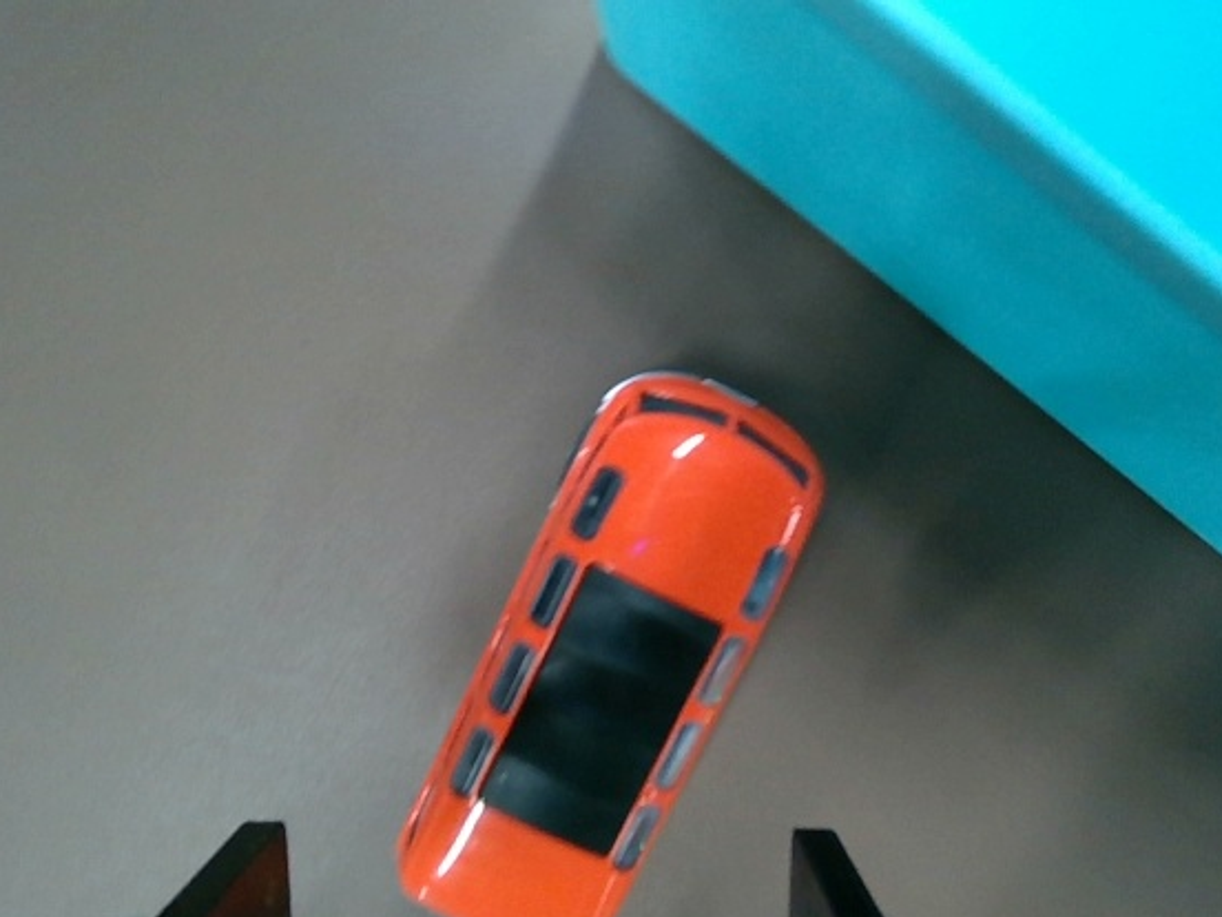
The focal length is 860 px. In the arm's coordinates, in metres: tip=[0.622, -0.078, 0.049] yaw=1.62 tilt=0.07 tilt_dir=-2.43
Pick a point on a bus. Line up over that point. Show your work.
Bus: pixel (616, 727)
Spot straight below the gripper: (546, 847)
Error right in the image ~ 0.013 m
Error up in the image ~ 0.023 m
Image right, in the arm's axes = (cos(yaw), sin(yaw)) = (cos(1.62), sin(1.62)) = (-0.049, 0.999)
Image up, in the arm's axes = (-sin(yaw), cos(yaw)) = (-0.999, -0.049)
Move = error right * image right + error up * image up = 0.013 * (-0.049, 0.999) + 0.023 * (-0.999, -0.049) = (-0.024, 0.012) m
Target = tip + move = (0.622, -0.078) + (-0.024, 0.012) = (0.598, -0.066) m
Distance to move = sqrt((-0.024)**2 + 0.012**2) = 0.027 m
Lined up to begin with (within 0.02 m)? 0.027 >= 0.02, so no
